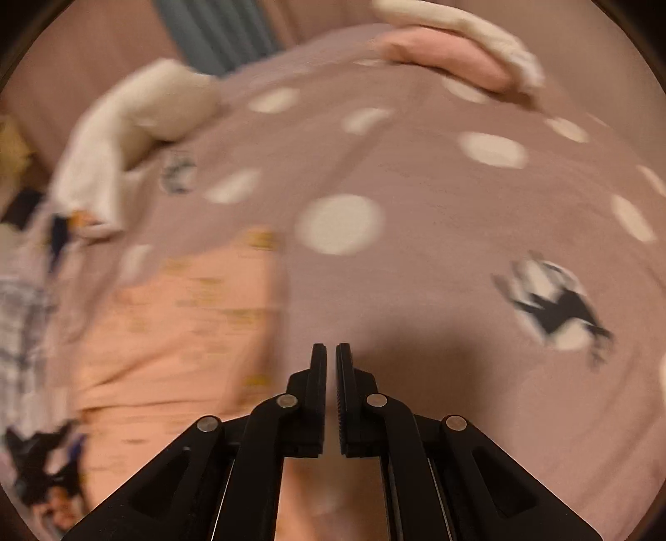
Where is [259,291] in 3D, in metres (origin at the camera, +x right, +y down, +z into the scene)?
(-0.057, 0.005, 0.199)

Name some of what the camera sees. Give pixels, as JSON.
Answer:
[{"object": "white fluffy garment", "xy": [137, 116]}]

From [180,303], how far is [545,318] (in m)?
0.305

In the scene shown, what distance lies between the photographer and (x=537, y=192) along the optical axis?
175 millimetres

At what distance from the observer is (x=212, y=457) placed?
0.050 metres

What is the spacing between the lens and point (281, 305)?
0.617 feet

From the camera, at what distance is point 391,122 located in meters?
0.265

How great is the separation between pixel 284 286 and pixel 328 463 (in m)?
0.131

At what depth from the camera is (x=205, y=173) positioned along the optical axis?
1.053ft

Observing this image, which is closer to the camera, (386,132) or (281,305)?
(281,305)

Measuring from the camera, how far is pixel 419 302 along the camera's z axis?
0.162 meters

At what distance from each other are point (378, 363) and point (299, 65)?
642mm

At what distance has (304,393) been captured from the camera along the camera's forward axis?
0.268 ft

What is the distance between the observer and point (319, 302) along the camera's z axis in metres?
0.181

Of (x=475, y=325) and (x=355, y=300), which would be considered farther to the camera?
(x=355, y=300)

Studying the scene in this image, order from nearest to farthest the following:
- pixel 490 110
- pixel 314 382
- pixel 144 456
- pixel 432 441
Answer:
pixel 432 441 → pixel 314 382 → pixel 144 456 → pixel 490 110

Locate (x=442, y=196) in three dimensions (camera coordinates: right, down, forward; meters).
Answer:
(0.097, -0.078, 0.201)

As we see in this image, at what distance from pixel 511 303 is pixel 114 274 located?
0.482 meters
